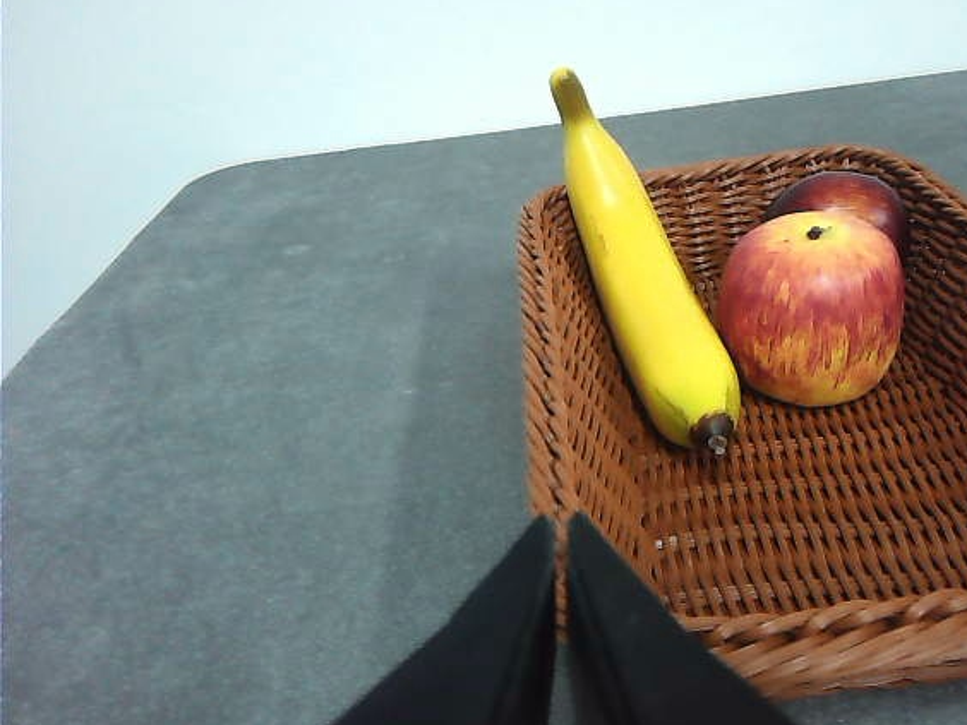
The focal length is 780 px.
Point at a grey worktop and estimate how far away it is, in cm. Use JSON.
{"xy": [275, 384], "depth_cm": 38.4}
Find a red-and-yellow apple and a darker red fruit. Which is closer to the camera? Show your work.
Red-and-yellow apple: pixel (811, 307), depth ≈ 27.9 cm
Darker red fruit: pixel (839, 199), depth ≈ 33.1 cm
Compare the depths: 27.9 < 33.1
Closer to the camera: red-and-yellow apple
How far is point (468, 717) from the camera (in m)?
0.071
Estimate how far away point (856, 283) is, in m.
0.278
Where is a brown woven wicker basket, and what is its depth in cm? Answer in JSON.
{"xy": [962, 626], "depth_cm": 16.9}
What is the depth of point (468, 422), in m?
0.342
